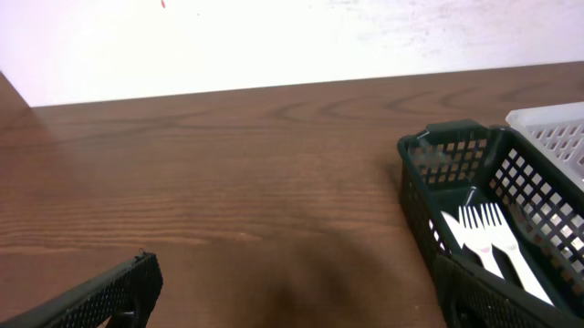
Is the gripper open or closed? The gripper is open.
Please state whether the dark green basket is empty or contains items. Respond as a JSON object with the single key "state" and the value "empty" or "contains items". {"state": "contains items"}
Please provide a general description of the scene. A brown wood-grain surface stands against a white background. On the right is a dark green perforated basket holding white forks, with part of a white perforated basket visible beside it. Two dark gripper fingers appear at the lower left and lower right.
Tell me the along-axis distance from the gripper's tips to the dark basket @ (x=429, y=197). approx. 148 mm
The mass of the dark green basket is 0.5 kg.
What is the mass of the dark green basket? 0.5 kg
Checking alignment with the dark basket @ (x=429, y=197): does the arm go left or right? right
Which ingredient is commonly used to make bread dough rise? Yeast
